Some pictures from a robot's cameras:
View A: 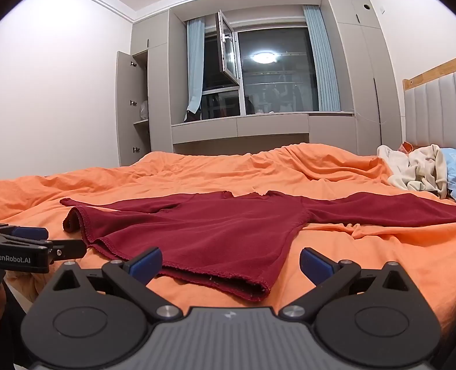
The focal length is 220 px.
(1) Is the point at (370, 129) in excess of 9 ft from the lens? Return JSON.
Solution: {"answer": false}
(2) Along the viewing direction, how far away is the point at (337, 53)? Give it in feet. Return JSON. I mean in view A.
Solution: {"answer_ft": 5.8}
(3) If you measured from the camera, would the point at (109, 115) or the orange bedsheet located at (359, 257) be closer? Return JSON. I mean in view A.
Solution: {"answer": "orange bedsheet located at (359, 257)"}
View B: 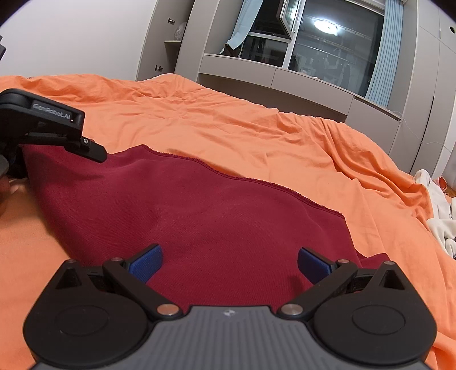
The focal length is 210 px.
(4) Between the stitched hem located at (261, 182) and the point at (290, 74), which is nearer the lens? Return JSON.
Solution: {"answer": "stitched hem located at (261, 182)"}
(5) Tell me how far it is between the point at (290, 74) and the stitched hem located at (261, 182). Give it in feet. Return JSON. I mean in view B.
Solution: {"answer_ft": 5.0}
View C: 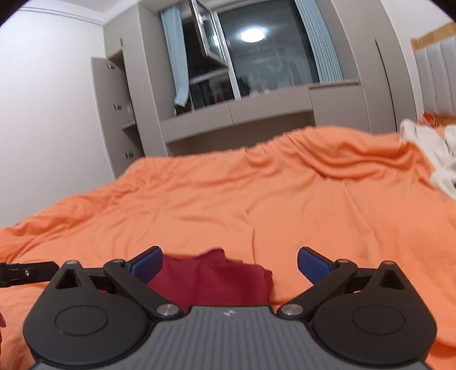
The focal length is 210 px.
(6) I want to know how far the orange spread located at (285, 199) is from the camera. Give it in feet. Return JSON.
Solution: {"answer_ft": 1.8}
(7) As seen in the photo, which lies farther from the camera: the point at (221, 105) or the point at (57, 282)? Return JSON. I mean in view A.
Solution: {"answer": "point at (221, 105)"}
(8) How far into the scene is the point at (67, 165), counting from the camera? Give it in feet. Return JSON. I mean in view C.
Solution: {"answer_ft": 4.5}
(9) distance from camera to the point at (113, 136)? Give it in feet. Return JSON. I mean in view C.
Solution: {"answer_ft": 6.1}
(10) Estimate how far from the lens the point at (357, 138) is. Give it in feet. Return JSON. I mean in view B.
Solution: {"answer_ft": 2.2}
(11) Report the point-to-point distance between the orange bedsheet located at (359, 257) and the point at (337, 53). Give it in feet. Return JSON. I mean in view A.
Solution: {"answer_ft": 7.9}
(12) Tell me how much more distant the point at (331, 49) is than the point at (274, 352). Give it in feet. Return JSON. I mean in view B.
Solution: {"answer_ft": 5.9}
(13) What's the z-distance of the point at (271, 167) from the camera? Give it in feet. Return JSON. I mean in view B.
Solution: {"answer_ft": 1.5}
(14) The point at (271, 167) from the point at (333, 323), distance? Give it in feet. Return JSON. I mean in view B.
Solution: {"answer_ft": 1.5}
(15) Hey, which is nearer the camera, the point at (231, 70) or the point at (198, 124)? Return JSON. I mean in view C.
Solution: {"answer": "point at (198, 124)"}
